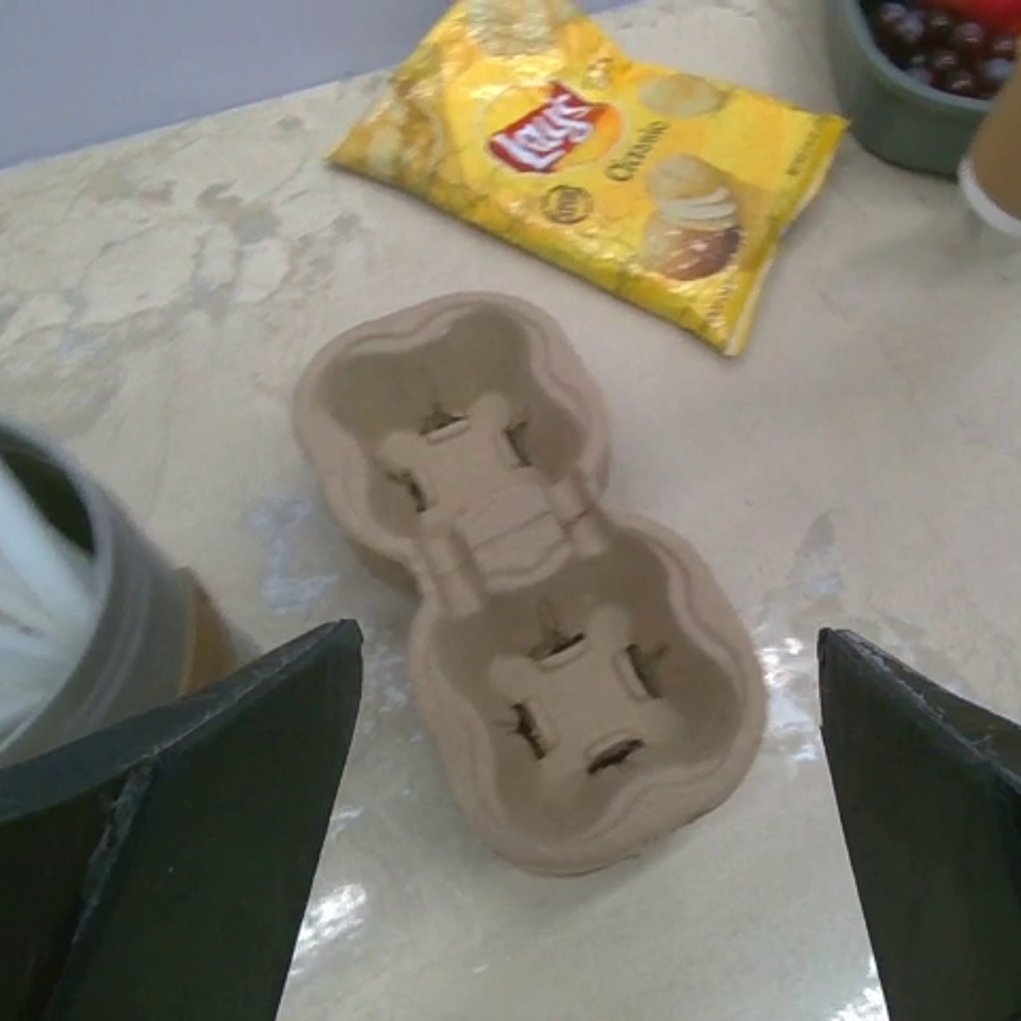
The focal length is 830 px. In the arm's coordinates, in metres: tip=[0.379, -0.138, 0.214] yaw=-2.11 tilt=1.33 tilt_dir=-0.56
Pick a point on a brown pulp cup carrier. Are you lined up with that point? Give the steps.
Brown pulp cup carrier: pixel (524, 575)
Spot straight below the gripper: (564, 797)
Offset right in the picture ≈ -0.017 m
Offset up in the picture ≈ 0.067 m
Picture right, in the arm's axes = (cos(yaw), sin(yaw)) = (cos(-2.11), sin(-2.11)) = (-0.513, -0.858)
Picture up, in the arm's axes = (-sin(yaw), cos(yaw)) = (0.858, -0.513)
Move = offset right × picture right + offset up × picture up = -0.017 × (-0.513, -0.858) + 0.067 × (0.858, -0.513) = (0.066, -0.020) m
Target = tip + move = (0.379, -0.138) + (0.066, -0.020) = (0.445, -0.158) m
Distance to move = √(0.066² + (-0.020)²) = 0.069 m
Lined up (within 0.02 m)? 0.069 ≥ 0.02, so no
